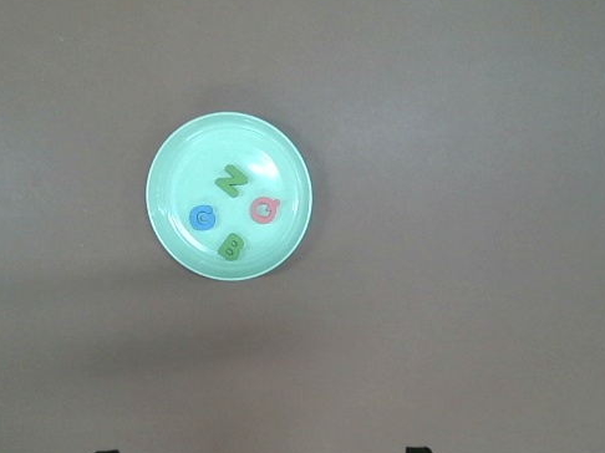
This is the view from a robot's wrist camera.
Question: the mint green plate, width
A. 0.115m
B. 0.197m
Answer: B

